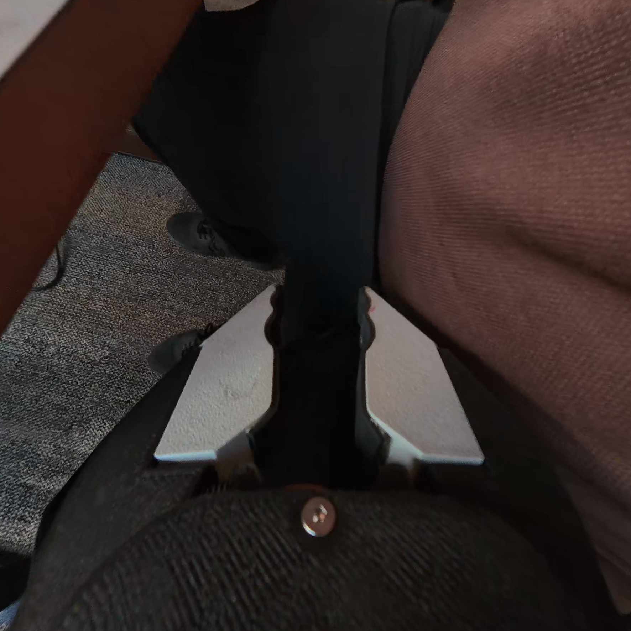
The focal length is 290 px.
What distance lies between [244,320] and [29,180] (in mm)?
67

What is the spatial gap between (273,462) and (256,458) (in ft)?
0.084

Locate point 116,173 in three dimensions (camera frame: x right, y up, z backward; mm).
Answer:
(-587, 422, -863)

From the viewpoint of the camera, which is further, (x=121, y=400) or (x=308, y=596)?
(x=121, y=400)

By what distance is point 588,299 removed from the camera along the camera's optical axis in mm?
77

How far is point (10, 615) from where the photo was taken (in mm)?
527

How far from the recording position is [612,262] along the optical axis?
6.7 centimetres

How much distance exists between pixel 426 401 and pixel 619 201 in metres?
0.064

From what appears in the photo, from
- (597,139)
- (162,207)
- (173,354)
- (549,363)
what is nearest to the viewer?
(597,139)

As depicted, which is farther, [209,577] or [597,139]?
[597,139]

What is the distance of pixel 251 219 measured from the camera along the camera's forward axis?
21.7cm

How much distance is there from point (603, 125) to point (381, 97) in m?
0.128

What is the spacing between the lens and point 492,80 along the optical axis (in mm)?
96

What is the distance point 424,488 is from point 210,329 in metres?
0.704

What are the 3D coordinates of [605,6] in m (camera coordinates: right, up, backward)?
(0.068, 0.073, -0.066)

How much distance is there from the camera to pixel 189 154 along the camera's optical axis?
0.238 m

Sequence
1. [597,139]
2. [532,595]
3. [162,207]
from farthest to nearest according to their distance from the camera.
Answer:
[162,207], [597,139], [532,595]

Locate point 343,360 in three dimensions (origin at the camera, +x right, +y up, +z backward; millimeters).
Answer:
(15, -24, -153)

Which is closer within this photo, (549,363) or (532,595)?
(532,595)

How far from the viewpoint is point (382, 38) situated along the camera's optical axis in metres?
0.170

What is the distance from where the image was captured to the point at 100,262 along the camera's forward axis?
0.773 metres

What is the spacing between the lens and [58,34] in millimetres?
76

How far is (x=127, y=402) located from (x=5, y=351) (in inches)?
12.34
